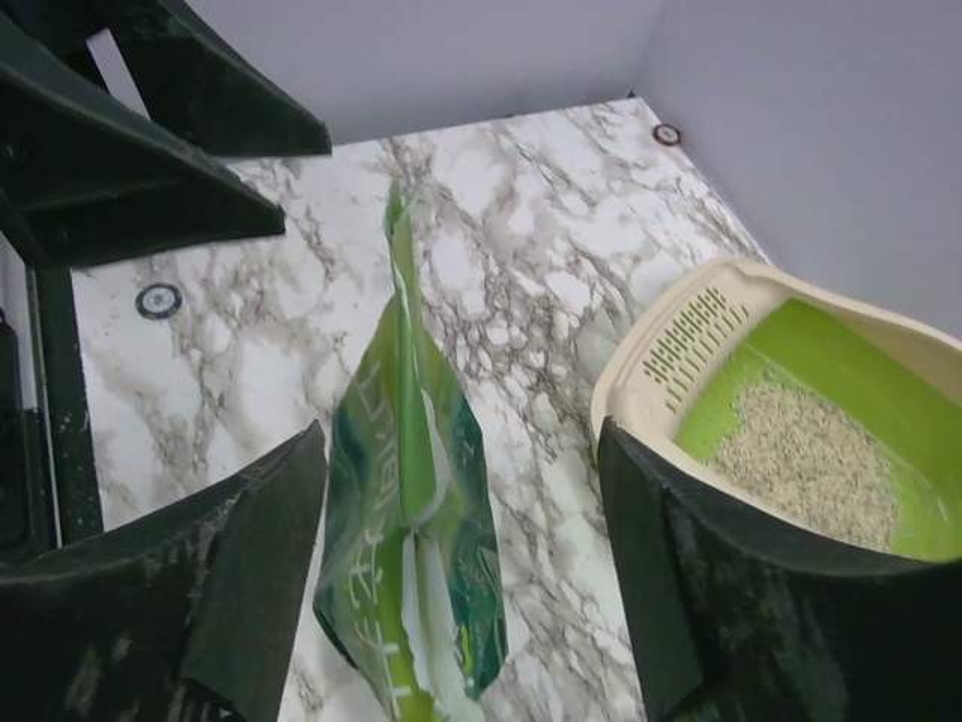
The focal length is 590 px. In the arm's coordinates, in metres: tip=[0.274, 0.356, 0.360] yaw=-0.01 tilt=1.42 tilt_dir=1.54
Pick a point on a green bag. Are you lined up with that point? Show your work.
Green bag: at (409, 605)
Going straight down, the gripper lands at: (437, 519)
Offset right in the image ≈ -0.006 m
Offset up in the image ≈ -0.019 m
Image right, in the arm's axes = (cos(yaw), sin(yaw)) = (cos(-0.01), sin(-0.01)) = (1.000, -0.010)
Image up, in the arm's axes = (-sin(yaw), cos(yaw)) = (0.010, 1.000)
Move = offset right × image right + offset up × image up = -0.006 × (1.000, -0.010) + (-0.019) × (0.010, 1.000) = (-0.006, -0.019) m
Target = tip + move = (0.274, 0.356) + (-0.006, -0.019) = (0.268, 0.337) m
Distance to move = √((-0.006)² + (-0.019)²) = 0.01992 m
Lined up (within 0.02 m)? 0.01992 < 0.02, so yes
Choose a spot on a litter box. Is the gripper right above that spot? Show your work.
Litter box: at (740, 322)
Going straight down, the gripper lands at: (437, 519)
Offset right in the image ≈ 0.276 m
Offset up in the image ≈ 0.240 m
Image right, in the arm's axes = (cos(yaw), sin(yaw)) = (cos(-0.01), sin(-0.01)) = (1.000, -0.010)
Image up, in the arm's axes = (-sin(yaw), cos(yaw)) = (0.010, 1.000)
Move = offset right × image right + offset up × image up = 0.276 × (1.000, -0.010) + 0.240 × (0.010, 1.000) = (0.278, 0.237) m
Target = tip + move = (0.274, 0.356) + (0.278, 0.237) = (0.552, 0.593) m
Distance to move = √(0.278² + 0.237²) = 0.365 m
Lined up (within 0.02 m)? 0.365 ≥ 0.02, so no
